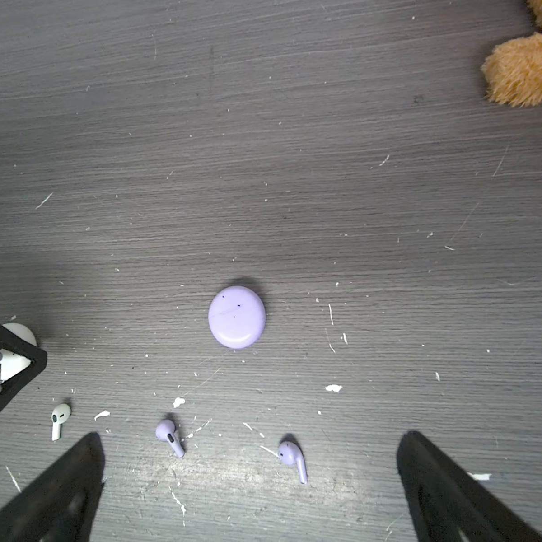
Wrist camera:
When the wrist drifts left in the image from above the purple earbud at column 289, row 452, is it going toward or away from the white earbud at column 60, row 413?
toward

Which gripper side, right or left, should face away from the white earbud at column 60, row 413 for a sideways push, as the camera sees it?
right

